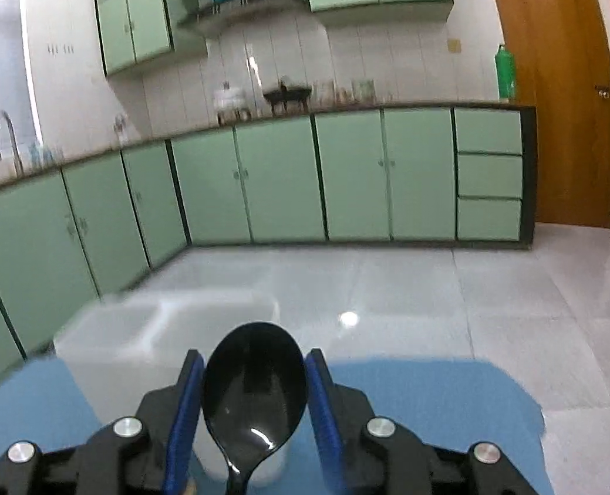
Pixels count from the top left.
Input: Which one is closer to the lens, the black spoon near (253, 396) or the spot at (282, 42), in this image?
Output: The nearer one is the black spoon near (253, 396).
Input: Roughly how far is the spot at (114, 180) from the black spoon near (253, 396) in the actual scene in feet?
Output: approx 6.1 ft
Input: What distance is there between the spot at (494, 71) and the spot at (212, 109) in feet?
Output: Just about 6.5 ft.
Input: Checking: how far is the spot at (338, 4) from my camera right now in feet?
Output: Approximately 5.3 ft.
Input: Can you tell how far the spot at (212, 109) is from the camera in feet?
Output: The camera is 8.0 ft from the spot at (212, 109).
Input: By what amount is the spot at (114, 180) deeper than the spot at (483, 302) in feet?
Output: The gap is 1.0 ft.
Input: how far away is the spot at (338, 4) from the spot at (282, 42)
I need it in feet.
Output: That's roughly 2.1 ft.
